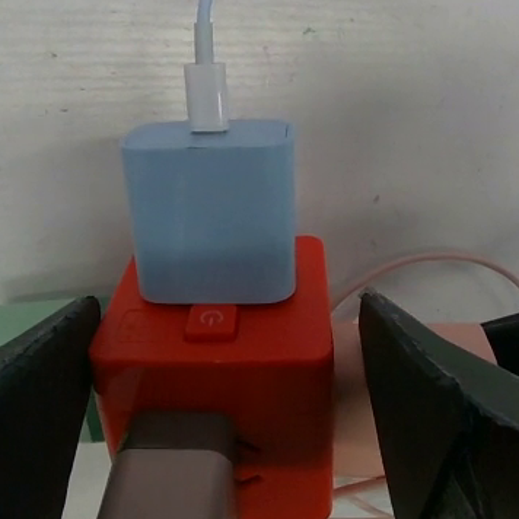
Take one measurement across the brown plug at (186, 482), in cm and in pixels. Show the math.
True span ≈ 2.6 cm
Endpoints: (108, 482), (232, 482)
Apparent span = 232 - 108 = 124 px
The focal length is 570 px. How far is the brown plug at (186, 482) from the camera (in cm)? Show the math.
Distance from the camera = focal length · true span / apparent span = 570 · 2.6 / 124 = 12.0 cm
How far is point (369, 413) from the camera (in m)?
0.144
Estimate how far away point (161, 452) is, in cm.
12.4
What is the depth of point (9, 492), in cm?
9.0
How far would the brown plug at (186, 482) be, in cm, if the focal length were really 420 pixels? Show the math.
Distance from the camera = focal length · true span / apparent span = 420 · 2.6 / 124 = 8.8 cm
